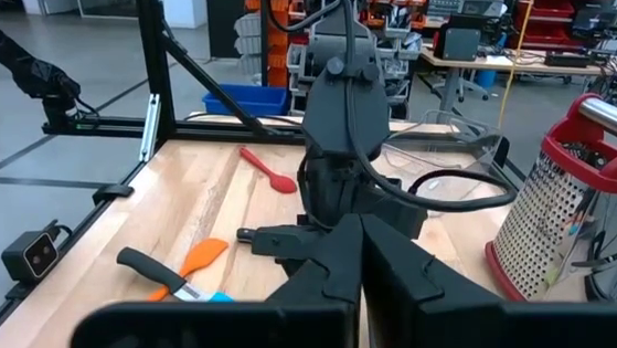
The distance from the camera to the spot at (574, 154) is 0.421 meters.
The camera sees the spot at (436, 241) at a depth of 0.559 meters.
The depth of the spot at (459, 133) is 0.890 meters.
